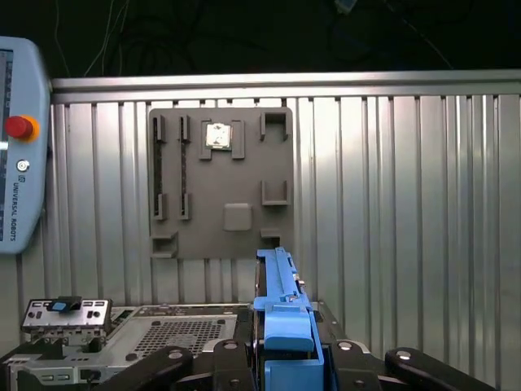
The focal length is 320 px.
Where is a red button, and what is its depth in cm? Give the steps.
Pixel: (19, 128)
Endpoints: (19, 116), (19, 138)
Size in pixels = 138 - 116 = 22 px
Real size ≈ 2.8 cm
Distance from the camera = focal length * real size / size in pixels = 320 * 2.8 / 22 = 40.7 cm
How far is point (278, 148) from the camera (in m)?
0.470
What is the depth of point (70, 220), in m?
0.474
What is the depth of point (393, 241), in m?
0.483
